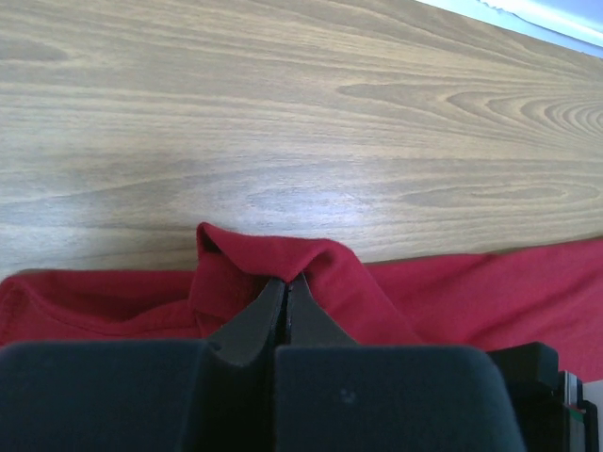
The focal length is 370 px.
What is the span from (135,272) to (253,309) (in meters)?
0.11

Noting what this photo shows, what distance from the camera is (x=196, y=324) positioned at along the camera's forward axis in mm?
190

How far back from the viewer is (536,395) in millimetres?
173

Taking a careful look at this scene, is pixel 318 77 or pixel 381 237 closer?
pixel 318 77

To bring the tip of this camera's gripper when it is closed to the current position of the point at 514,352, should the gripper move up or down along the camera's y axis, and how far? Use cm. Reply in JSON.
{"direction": "down", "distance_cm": 4.2}

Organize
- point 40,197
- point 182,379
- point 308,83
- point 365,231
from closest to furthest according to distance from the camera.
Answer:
point 182,379 → point 40,197 → point 308,83 → point 365,231

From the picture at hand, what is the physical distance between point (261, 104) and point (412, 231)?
0.14m

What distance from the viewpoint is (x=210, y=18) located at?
0.20 metres

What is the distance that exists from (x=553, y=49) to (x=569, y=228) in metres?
0.17

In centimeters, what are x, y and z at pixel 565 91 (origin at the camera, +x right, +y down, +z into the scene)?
(25.1, -13.3, 34.9)

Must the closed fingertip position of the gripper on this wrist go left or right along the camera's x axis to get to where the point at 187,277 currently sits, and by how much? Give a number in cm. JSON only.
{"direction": "left", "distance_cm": 5.5}

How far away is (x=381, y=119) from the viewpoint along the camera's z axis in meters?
0.25

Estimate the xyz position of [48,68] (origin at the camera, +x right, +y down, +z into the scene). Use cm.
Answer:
(-11.6, -7.4, 16.5)

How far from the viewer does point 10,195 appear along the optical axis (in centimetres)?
16.2

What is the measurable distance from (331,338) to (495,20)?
33.1 centimetres

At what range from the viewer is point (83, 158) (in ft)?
0.57

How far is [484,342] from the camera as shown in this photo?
0.29m

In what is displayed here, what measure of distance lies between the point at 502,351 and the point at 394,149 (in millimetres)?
144

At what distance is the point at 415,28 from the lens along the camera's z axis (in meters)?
0.26

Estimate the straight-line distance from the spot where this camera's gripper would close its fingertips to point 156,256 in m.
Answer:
0.08

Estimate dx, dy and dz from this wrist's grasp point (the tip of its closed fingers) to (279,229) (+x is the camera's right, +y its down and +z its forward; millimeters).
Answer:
(-8, -19, 73)

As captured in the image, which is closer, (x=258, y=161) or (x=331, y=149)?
(x=258, y=161)

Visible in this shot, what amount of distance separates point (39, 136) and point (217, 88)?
8.8cm

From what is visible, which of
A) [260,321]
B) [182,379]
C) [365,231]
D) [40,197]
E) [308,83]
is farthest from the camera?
[365,231]

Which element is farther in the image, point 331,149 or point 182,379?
point 331,149

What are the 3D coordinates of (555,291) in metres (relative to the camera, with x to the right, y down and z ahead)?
(0.237, 0.057, 0.344)

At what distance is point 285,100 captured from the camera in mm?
219
